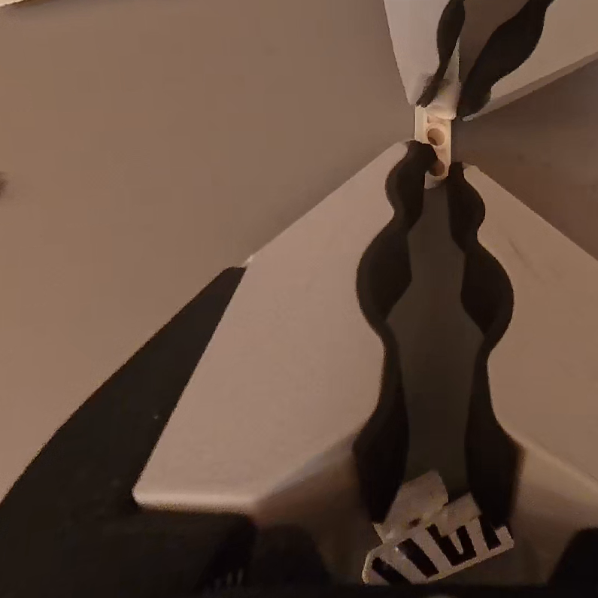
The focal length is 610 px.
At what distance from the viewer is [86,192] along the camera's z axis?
141 mm

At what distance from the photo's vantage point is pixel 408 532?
0.449 feet

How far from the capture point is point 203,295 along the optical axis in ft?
0.324

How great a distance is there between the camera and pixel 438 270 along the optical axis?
148 millimetres

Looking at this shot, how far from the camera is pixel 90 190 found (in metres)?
0.141

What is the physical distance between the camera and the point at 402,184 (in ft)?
0.392

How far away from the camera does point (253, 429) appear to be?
0.078m
